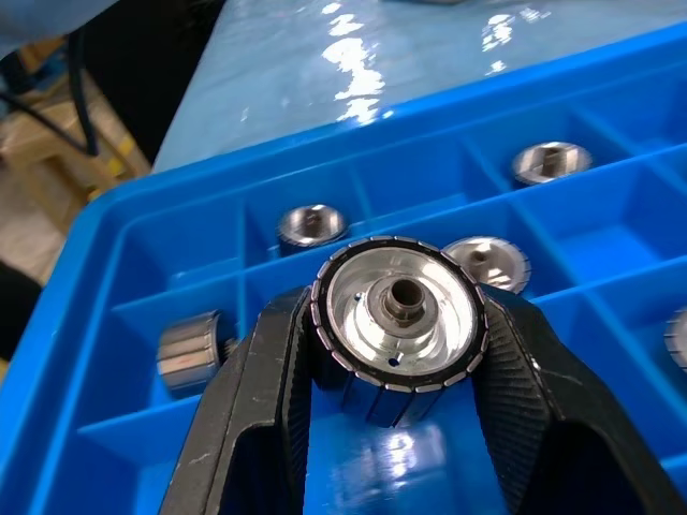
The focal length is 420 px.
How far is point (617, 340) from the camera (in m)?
0.115
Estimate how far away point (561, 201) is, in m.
0.158
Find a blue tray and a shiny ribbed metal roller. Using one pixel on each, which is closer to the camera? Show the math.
Blue tray: pixel (113, 431), depth ≈ 11.9 cm
Shiny ribbed metal roller: pixel (399, 322), depth ≈ 8.0 cm
Comparison: 8.0 < 11.9
Closer to the camera: shiny ribbed metal roller
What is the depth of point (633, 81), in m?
0.177
